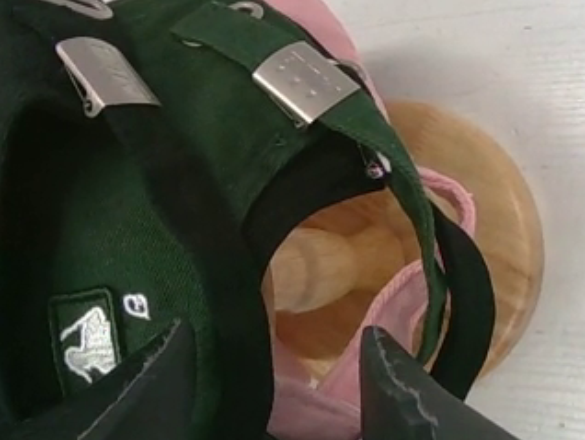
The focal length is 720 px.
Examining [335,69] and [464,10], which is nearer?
[335,69]

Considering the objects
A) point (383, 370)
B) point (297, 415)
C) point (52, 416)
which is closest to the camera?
point (52, 416)

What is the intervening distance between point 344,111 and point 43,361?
8.9 centimetres

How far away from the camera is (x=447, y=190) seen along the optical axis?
19.1cm

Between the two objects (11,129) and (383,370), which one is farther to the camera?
(11,129)

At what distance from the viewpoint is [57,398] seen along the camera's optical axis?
0.523 ft

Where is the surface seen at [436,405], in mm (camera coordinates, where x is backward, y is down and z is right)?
(-97, 26, 20)

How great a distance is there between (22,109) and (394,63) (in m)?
0.252

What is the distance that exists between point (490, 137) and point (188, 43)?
0.203m

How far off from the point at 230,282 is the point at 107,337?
32 mm

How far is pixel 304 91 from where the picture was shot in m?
0.174

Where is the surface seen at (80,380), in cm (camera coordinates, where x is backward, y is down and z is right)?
(-15.9, 3.6, -4.7)

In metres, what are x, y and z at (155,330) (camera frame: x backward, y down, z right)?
(-0.154, 0.024, -0.029)

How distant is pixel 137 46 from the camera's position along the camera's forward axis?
0.607 feet

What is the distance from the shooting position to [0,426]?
0.483ft

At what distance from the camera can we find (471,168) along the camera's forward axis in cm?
33.4

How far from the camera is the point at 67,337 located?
0.159 metres

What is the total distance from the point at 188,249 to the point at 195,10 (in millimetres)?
77

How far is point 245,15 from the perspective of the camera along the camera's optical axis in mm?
189

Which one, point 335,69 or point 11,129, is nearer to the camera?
point 11,129

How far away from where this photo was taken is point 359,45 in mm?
384

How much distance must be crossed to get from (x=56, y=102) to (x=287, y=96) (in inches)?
2.06

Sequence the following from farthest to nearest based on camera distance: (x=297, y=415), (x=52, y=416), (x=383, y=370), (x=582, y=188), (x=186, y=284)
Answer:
(x=582, y=188) > (x=297, y=415) > (x=186, y=284) > (x=383, y=370) > (x=52, y=416)
